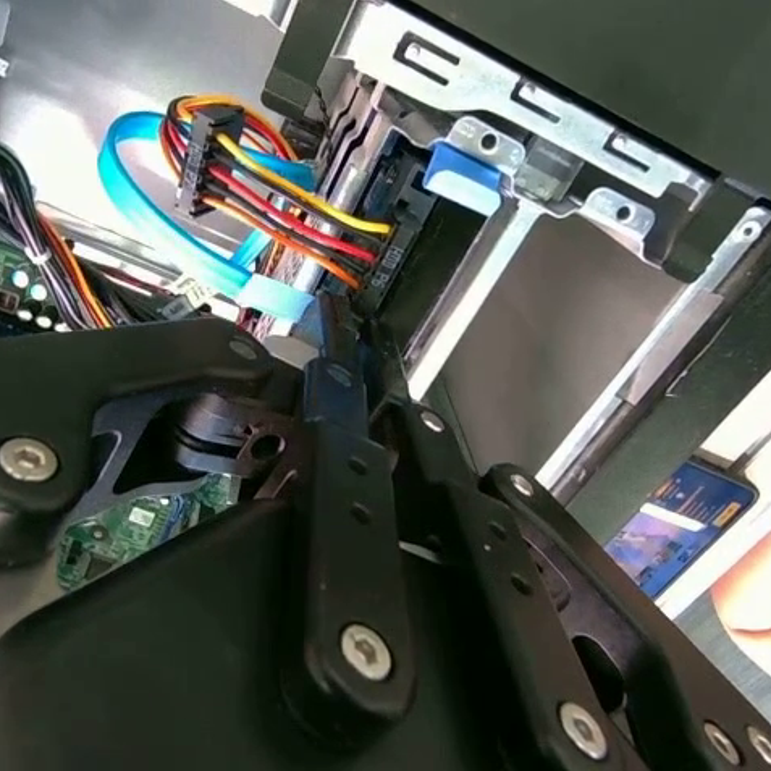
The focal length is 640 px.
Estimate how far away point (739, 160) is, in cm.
12.2
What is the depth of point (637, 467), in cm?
15.8
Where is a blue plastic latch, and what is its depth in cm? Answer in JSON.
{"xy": [456, 176], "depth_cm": 13.4}
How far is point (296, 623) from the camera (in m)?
0.066
